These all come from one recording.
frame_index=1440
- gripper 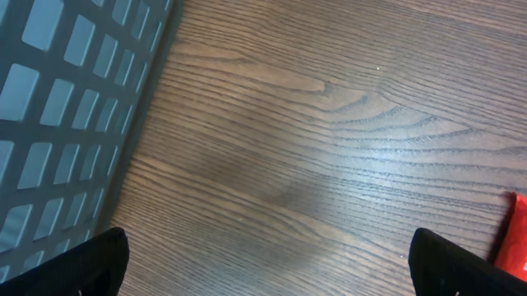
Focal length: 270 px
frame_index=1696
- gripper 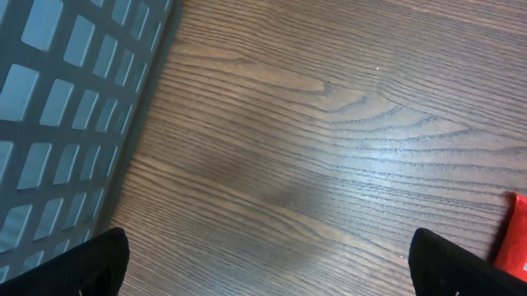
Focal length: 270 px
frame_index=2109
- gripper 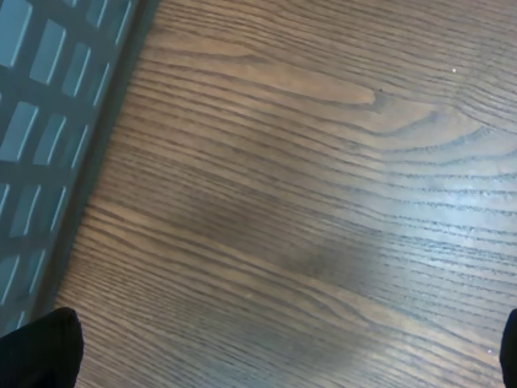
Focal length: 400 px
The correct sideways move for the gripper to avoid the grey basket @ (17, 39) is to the right.
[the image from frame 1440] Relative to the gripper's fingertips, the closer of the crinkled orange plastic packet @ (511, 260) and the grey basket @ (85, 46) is the grey basket.
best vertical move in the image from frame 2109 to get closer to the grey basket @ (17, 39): up
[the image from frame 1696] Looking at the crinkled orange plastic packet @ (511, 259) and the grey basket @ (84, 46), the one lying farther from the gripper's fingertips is the crinkled orange plastic packet.
